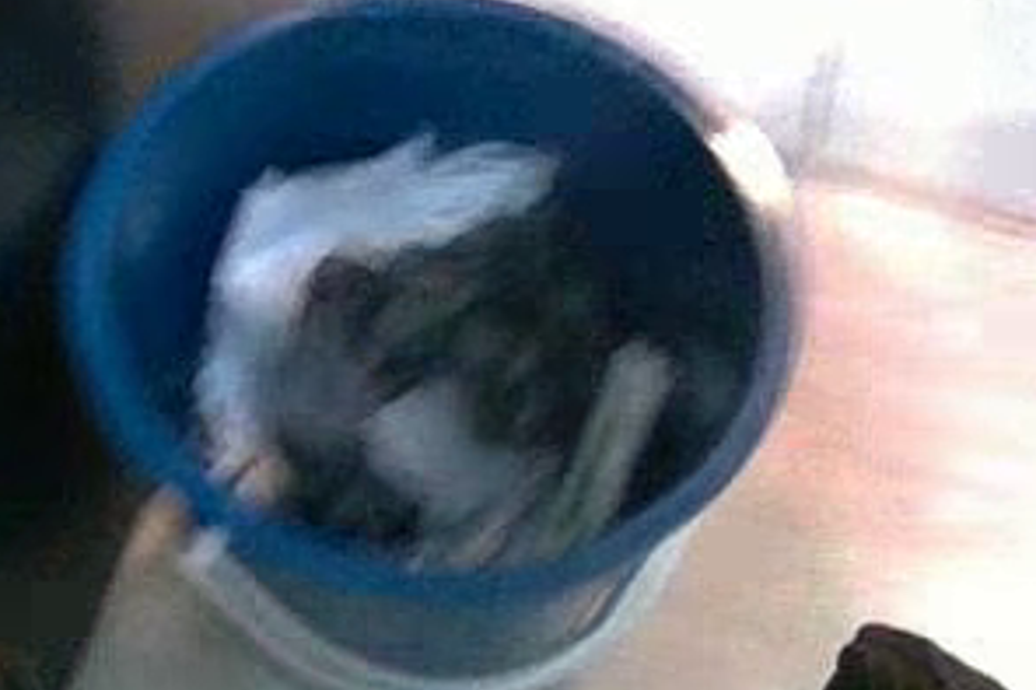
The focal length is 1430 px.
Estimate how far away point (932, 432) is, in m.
0.806
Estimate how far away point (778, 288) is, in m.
0.566
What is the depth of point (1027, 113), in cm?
90.0
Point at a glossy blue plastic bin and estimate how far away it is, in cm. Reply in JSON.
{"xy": [673, 190], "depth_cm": 61.9}
